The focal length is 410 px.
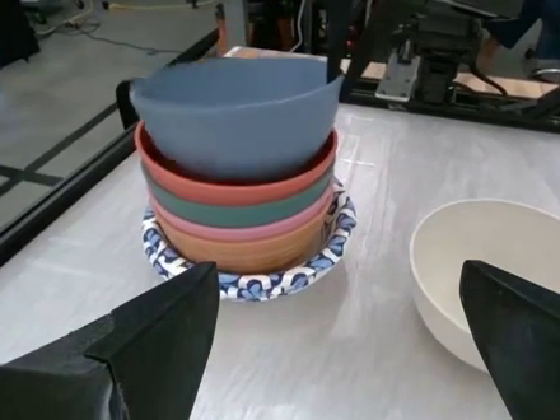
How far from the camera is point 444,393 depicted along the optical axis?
294 millimetres

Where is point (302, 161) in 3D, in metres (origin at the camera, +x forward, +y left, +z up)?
(0.293, -0.016, 0.035)

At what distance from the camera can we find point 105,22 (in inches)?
166.86

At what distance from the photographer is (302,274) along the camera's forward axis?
323 mm

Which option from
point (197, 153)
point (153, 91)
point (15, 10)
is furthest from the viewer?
point (15, 10)

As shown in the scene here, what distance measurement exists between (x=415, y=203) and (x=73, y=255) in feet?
1.203

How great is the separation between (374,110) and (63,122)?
2546 millimetres

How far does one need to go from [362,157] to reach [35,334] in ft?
1.324

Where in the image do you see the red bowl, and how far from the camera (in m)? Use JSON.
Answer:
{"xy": [241, 182], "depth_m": 0.285}

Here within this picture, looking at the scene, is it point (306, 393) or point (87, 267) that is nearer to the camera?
point (306, 393)

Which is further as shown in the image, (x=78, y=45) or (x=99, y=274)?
(x=78, y=45)

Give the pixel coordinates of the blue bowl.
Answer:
(236, 110)

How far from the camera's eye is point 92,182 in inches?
19.97

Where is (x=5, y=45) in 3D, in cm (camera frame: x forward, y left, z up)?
(333.5, 216.9, 130.5)

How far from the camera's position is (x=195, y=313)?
89 mm

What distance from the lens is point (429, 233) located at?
341 millimetres

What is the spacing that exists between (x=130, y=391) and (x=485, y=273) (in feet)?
0.253

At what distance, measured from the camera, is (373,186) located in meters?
0.489

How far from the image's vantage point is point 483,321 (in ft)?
0.304
